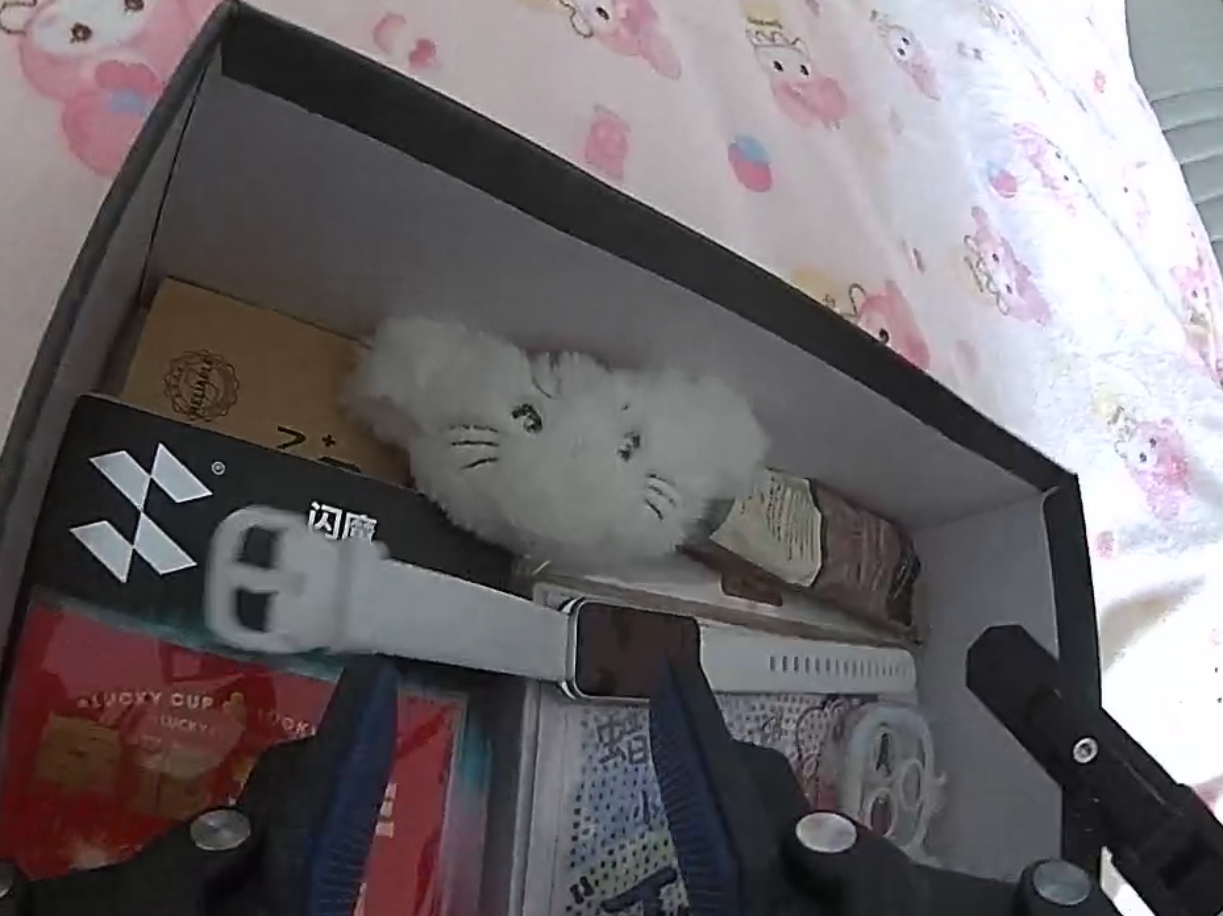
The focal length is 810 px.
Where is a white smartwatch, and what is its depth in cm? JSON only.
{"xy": [466, 621], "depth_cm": 16.3}
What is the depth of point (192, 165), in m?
0.148
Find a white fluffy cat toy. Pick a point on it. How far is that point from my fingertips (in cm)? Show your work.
Where the fingertips would meet: at (513, 684), depth ≈ 13.1 cm
White fluffy cat toy: at (558, 442), depth ≈ 17.3 cm
Forward = object depth - fingertip depth = 17.3 - 13.1 = 4.2 cm
Right of the fingertips ≈ 1.0 cm
Down from the fingertips ≈ -4.1 cm
Distance = √(forward² + right² + down²) = √(4.2² + 1.0² + (-4.1)²) = 6.0 cm
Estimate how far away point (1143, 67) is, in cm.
68.5
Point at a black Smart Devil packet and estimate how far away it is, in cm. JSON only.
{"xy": [178, 496], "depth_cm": 15.0}
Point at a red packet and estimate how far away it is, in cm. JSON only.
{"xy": [398, 898], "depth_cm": 14.8}
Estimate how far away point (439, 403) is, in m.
0.179
